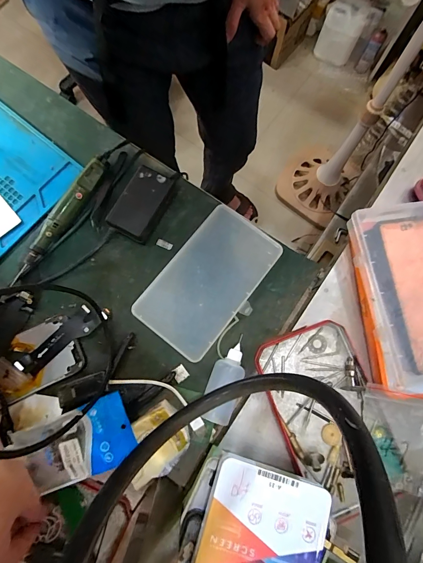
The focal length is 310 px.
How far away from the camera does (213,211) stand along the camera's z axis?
15.16 inches

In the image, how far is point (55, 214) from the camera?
1.227 ft

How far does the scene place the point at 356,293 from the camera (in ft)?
1.175

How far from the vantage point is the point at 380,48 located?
1.242 meters

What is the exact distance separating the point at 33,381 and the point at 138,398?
118mm

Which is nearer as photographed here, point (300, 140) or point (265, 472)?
point (265, 472)

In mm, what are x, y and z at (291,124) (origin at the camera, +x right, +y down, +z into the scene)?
(332, -650, 1286)

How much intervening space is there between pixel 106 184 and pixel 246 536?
1.314ft

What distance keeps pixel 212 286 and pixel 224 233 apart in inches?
2.70

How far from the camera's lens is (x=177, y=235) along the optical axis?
0.396 metres

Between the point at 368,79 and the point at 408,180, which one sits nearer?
the point at 408,180

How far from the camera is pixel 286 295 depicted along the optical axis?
37.5 centimetres

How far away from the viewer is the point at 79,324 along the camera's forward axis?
36.0 cm

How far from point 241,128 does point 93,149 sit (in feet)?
1.237

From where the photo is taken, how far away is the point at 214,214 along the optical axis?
1.264 feet

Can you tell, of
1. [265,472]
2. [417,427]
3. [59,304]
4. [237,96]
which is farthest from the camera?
[237,96]

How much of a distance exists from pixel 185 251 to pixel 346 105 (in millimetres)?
1280

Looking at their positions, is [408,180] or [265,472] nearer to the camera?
[265,472]

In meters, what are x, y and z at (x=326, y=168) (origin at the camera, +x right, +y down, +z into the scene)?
(0.400, -0.395, 1.084)

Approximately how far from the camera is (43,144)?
0.410m

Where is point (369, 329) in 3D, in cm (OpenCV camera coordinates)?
(17.1, 5.2, 33.8)

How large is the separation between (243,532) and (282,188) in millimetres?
1152

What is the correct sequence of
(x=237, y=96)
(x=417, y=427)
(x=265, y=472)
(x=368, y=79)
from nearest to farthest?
(x=265, y=472)
(x=417, y=427)
(x=237, y=96)
(x=368, y=79)
